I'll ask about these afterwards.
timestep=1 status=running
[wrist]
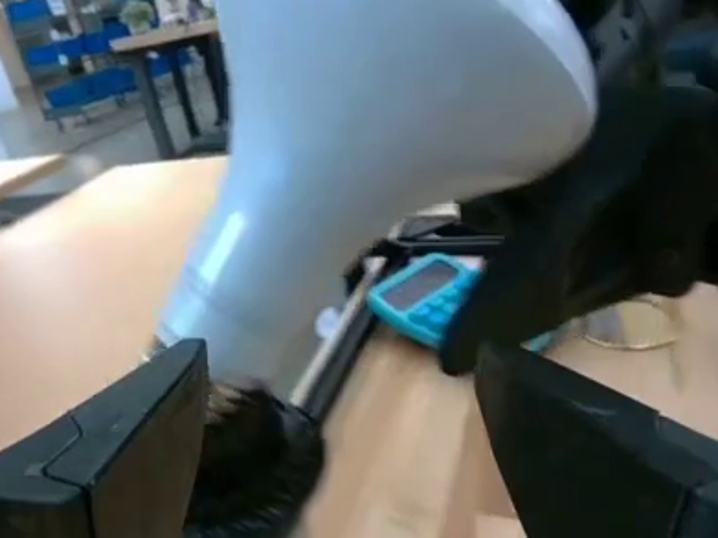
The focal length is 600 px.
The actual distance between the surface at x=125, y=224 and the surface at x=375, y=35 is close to 940 millimeters.
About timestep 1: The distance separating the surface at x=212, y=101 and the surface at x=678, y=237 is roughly 3878 millimeters.
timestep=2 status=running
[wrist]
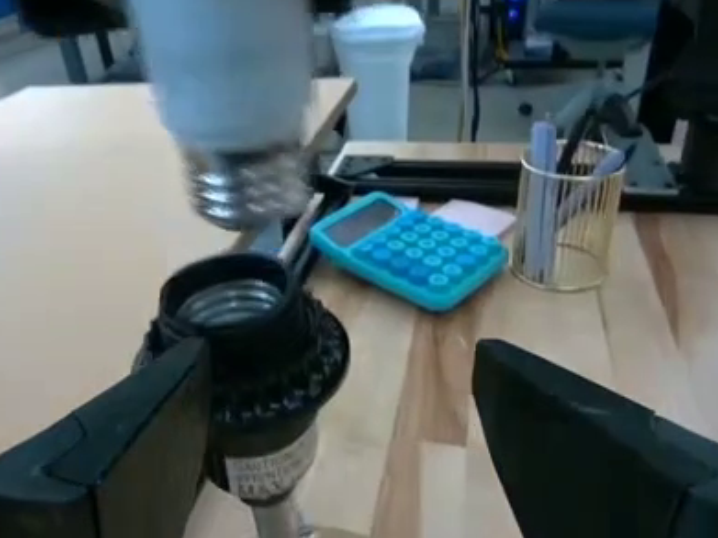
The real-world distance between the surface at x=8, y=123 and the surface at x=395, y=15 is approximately 1795 millimeters.
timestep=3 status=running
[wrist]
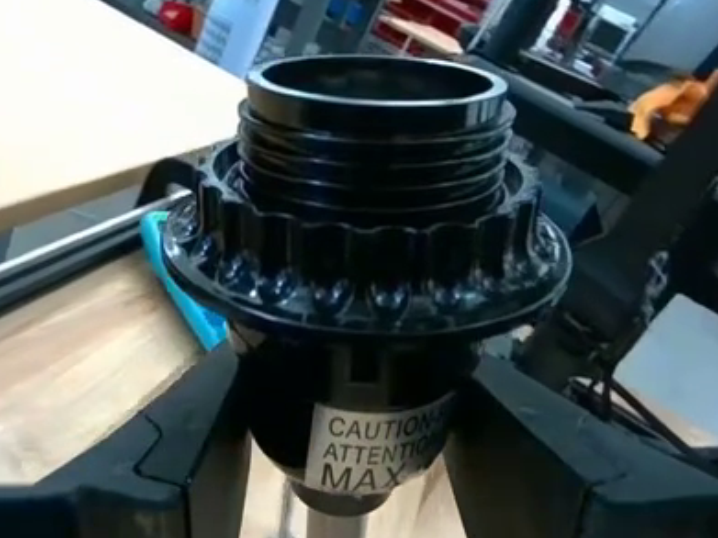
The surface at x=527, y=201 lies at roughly 82 millimeters from the camera.
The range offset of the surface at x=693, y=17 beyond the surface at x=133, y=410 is 637 millimeters.
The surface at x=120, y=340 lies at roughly 389 millimeters from the camera.
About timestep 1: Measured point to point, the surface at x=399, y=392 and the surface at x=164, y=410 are 423 millimeters apart.
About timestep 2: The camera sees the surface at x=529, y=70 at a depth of 3519 millimeters.
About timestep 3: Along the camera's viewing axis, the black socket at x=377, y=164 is 73 millimeters out.
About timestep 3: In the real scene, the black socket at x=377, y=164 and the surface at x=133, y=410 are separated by 323 millimeters, point to point.
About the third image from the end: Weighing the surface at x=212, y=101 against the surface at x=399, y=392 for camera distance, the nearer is the surface at x=399, y=392.
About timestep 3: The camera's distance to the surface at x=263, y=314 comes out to 74 millimeters.
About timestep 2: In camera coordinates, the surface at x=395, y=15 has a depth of 2417 millimeters.
